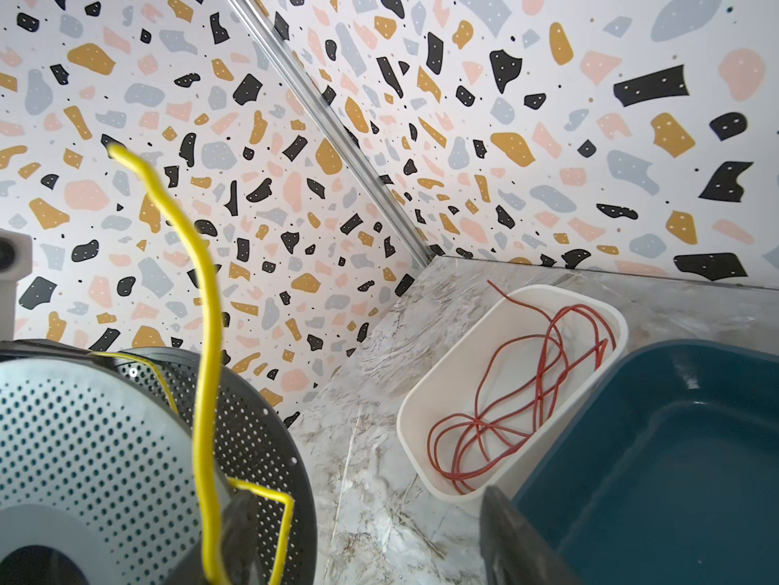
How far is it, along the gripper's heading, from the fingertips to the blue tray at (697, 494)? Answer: about 4.2 inches
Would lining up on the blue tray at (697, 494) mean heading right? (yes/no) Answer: yes
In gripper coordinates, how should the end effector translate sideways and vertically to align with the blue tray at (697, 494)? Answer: right: 9.7 inches, then down: 5.7 inches
